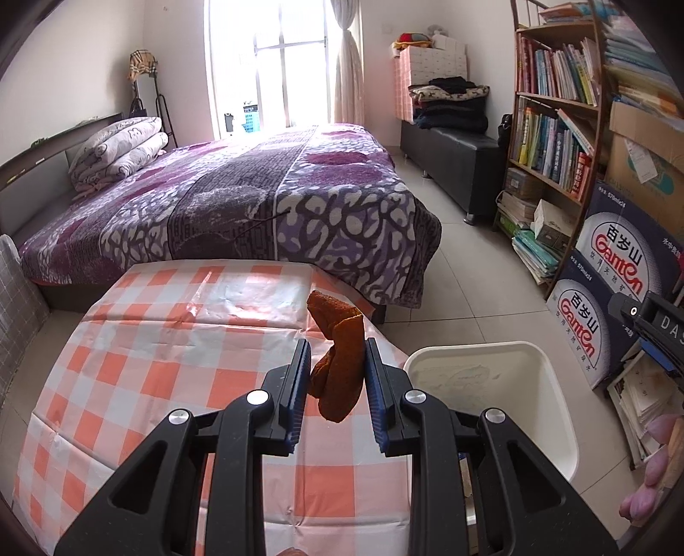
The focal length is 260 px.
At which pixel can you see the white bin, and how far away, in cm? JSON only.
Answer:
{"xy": [552, 385], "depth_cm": 24.2}

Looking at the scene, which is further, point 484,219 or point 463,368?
point 484,219

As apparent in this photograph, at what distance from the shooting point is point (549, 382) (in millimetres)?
248

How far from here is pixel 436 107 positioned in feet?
4.223

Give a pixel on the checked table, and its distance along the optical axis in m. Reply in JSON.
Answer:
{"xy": [150, 377], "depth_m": 0.275}

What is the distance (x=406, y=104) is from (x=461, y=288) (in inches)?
62.92

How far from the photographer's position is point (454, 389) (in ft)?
1.175

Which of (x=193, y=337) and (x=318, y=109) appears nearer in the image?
(x=193, y=337)

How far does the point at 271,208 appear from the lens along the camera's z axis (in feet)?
1.588

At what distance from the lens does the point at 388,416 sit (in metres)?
0.069

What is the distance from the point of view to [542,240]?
674 millimetres

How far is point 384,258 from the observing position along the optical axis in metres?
0.467

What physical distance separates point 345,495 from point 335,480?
0.75 inches

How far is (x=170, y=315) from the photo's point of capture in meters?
0.351

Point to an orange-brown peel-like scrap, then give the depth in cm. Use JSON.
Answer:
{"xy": [338, 364], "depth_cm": 10.3}

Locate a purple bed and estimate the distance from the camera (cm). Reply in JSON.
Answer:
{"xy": [257, 205], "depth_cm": 48.5}

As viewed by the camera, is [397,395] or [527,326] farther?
[527,326]

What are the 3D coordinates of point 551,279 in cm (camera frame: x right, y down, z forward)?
(72.1, -1.1, 67.0)

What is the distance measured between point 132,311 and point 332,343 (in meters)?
0.354

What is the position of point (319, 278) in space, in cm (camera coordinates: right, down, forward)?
(-3.0, -0.9, 45.0)

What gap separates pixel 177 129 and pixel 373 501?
297.3 cm
